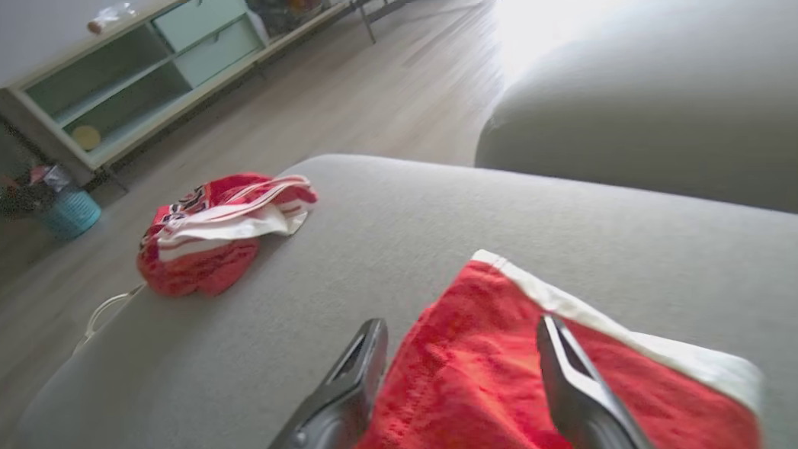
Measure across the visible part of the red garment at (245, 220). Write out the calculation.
Physical size ≈ 18.4 cm
Endpoints: (142, 275), (310, 187)
Size in the image = √((310 - 142)² + (275 - 187)²) = 190 px
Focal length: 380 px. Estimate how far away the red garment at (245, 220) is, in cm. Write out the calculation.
Distance from the camera = focal length × physical size / size in the image = 380 × 18.4 / 190 = 36.8 cm
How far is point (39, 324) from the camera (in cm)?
115.8
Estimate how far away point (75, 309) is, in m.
1.145
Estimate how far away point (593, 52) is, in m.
0.497
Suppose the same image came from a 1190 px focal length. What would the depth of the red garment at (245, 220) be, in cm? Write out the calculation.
Distance from the camera = focal length × physical size / size in the image = 1190 × 18.4 / 190 = 115.2 cm
